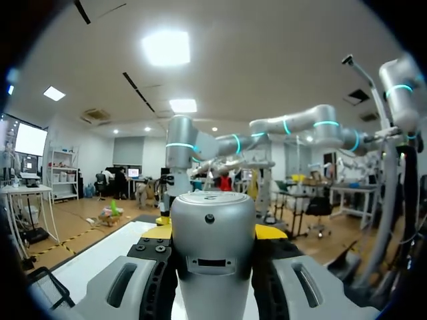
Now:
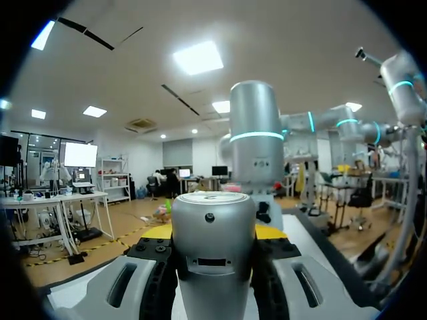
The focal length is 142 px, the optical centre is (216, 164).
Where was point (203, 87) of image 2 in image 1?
[164, 81]
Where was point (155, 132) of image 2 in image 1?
[109, 125]
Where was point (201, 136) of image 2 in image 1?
[153, 135]
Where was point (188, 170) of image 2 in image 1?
[137, 170]
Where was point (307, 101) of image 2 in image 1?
[268, 109]
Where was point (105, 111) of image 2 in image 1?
[63, 95]
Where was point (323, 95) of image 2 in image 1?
[287, 105]
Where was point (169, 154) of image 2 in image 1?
[120, 151]
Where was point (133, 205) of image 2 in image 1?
[81, 204]
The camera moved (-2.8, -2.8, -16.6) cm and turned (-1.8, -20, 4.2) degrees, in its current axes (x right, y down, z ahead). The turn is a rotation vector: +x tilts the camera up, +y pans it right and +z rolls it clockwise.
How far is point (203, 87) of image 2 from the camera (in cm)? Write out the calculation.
Same point in image 1: (164, 81)
Lens distortion: too large to triangulate
Estimated depth ≈ 245.5 cm
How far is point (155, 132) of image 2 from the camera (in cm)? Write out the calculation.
Same point in image 1: (109, 125)
Lens distortion: too large to triangulate
Estimated depth ≈ 466.8 cm
